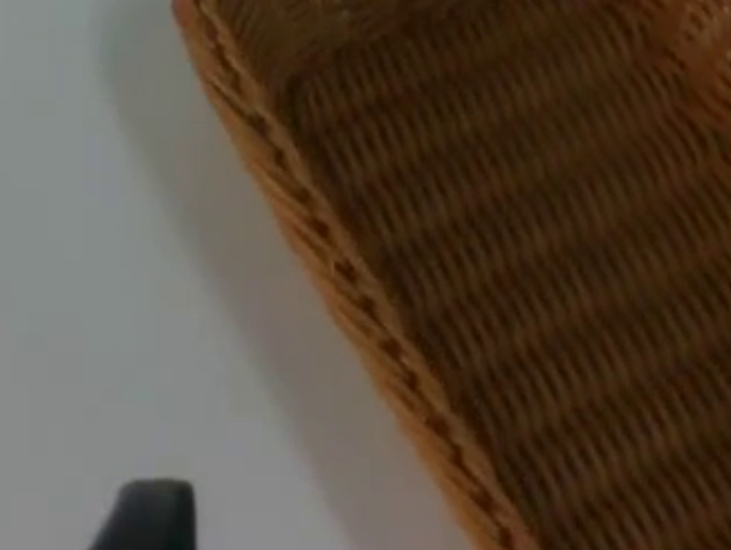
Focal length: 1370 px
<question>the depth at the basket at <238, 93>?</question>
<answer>roughly 39.6 centimeters</answer>
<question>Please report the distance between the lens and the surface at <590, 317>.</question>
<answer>roughly 44.3 centimeters</answer>
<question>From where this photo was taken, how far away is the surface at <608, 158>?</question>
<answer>roughly 46.9 centimeters</answer>
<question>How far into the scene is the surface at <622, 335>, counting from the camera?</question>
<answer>roughly 44.3 centimeters</answer>
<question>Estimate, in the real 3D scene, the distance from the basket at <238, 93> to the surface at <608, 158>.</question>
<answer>roughly 13.9 centimeters</answer>
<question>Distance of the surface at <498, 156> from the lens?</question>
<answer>roughly 46.2 centimeters</answer>
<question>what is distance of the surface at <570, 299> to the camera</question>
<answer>roughly 44.5 centimeters</answer>
